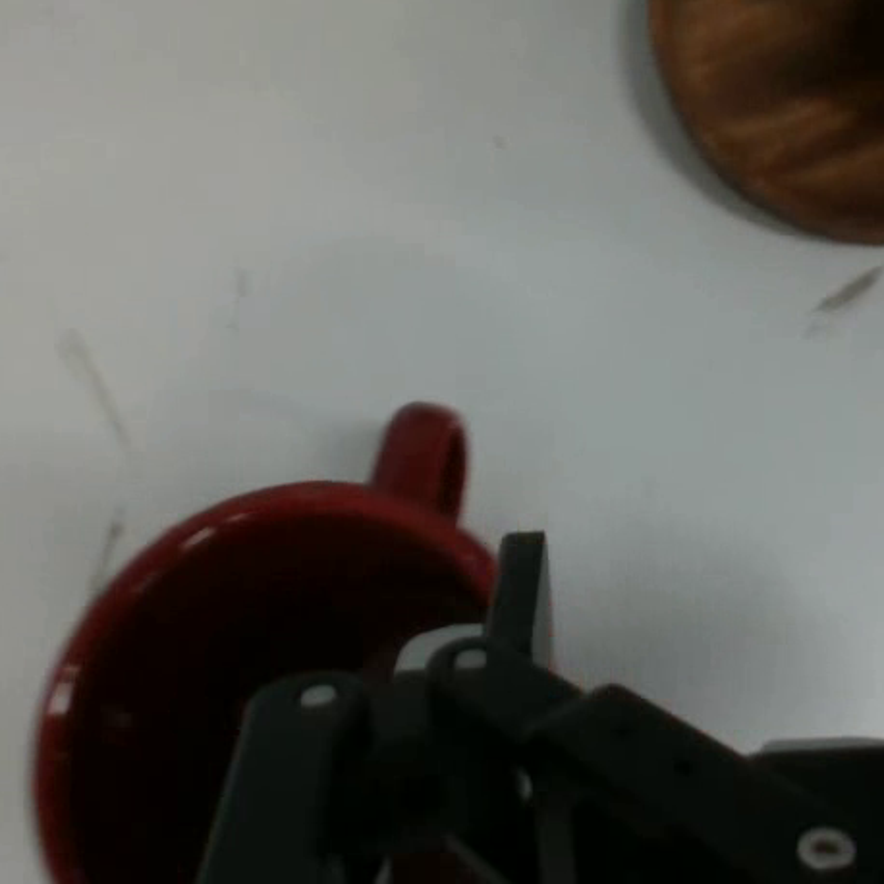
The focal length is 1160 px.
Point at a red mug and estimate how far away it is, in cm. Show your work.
Position in the image: (205, 674)
Endpoints: (38, 834), (466, 441)
Size in pixels = √((466 − 38)² + (834 − 441)²) = 581 px
True size ≈ 12.5 cm
Distance from the camera = focal length × true size / size in pixels = 1160 × 12.5 / 581 = 25.0 cm
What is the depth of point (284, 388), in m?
0.330
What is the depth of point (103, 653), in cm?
23.3
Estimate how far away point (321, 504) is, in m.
0.238
